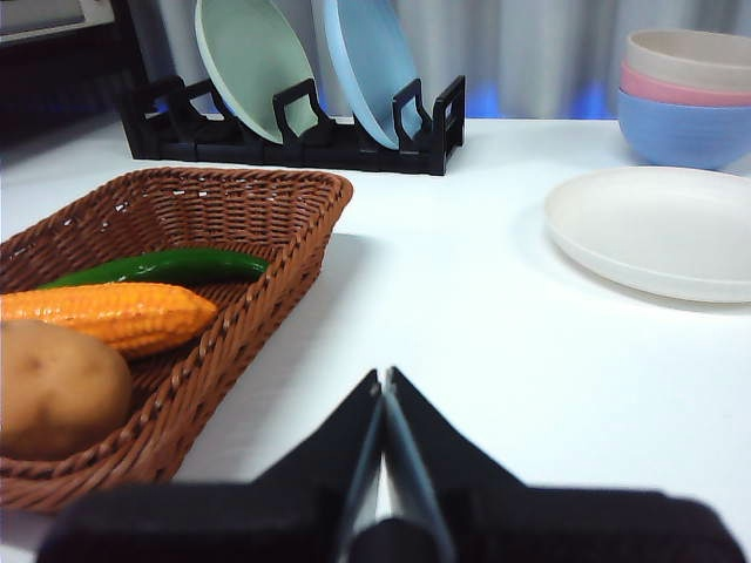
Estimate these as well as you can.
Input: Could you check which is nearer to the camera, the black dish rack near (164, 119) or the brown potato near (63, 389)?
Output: the brown potato
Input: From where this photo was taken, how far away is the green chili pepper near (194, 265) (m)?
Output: ~0.353 m
